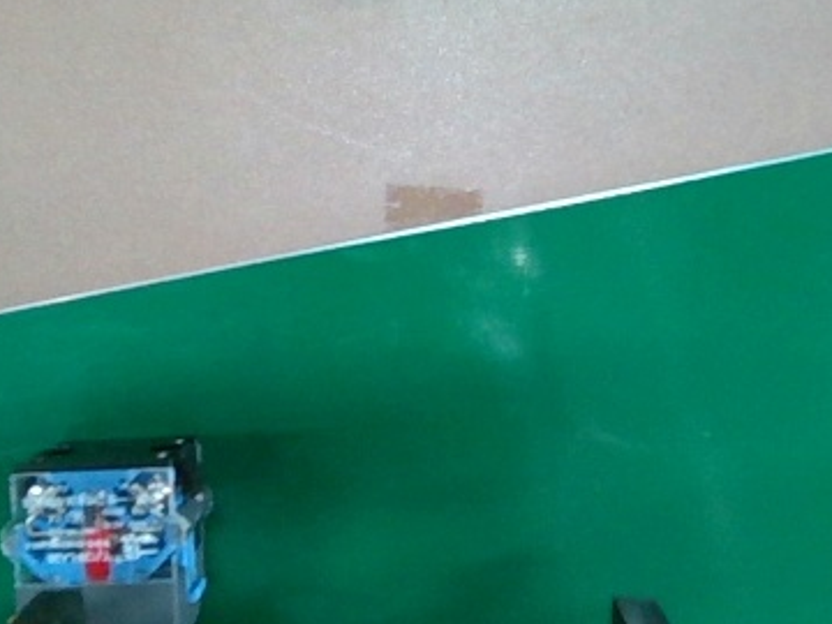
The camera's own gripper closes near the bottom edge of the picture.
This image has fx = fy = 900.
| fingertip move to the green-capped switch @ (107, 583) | left 50 millimetres, up 1 millimetre, forward 13 millimetres |
